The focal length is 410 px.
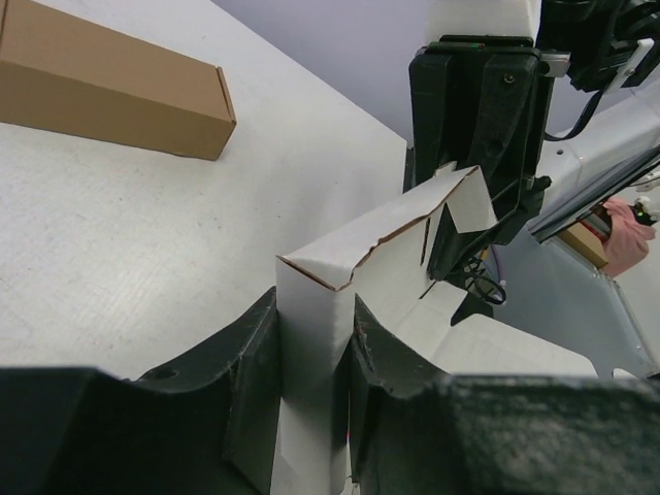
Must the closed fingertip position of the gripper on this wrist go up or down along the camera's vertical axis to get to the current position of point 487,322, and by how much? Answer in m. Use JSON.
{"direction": "down", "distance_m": 0.023}

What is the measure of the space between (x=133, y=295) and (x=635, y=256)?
4.709 ft

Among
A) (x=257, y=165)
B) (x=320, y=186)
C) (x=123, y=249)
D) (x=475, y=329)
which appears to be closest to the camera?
(x=475, y=329)

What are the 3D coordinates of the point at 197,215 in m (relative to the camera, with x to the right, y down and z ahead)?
(-0.114, -0.032, 0.354)

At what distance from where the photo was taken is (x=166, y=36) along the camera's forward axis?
50.3 centimetres

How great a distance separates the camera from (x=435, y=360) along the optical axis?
206mm

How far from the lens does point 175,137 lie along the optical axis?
0.368 metres

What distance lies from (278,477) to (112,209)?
8.99 inches

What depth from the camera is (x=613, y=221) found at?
1232 millimetres

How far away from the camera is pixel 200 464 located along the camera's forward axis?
0.060 metres

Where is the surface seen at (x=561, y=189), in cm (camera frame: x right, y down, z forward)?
(25.5, -6.9, 43.9)

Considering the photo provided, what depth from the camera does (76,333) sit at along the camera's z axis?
24.5cm

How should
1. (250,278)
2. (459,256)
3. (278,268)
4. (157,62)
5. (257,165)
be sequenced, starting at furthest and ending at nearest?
(257,165) → (157,62) → (250,278) → (459,256) → (278,268)

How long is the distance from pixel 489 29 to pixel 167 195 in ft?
0.890

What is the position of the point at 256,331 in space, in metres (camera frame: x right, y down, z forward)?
(-0.018, 0.020, 0.100)

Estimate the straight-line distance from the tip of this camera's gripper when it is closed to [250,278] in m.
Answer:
0.203

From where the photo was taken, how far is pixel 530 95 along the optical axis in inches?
7.92

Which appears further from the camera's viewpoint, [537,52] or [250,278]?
[250,278]

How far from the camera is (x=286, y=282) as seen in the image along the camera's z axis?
116 mm

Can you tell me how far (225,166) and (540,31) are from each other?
29.5 centimetres

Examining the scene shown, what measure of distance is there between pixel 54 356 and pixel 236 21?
59.9 centimetres

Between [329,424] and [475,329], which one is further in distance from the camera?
[475,329]

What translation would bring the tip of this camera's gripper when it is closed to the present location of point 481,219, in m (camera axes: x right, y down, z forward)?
(0.083, -0.034, 0.058)

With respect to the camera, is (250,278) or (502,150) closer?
(502,150)

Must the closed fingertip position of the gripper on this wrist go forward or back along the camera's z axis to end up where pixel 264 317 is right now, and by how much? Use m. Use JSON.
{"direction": "back", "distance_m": 0.038}

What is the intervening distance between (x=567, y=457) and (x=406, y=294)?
0.189 meters

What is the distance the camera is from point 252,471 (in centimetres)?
8.8
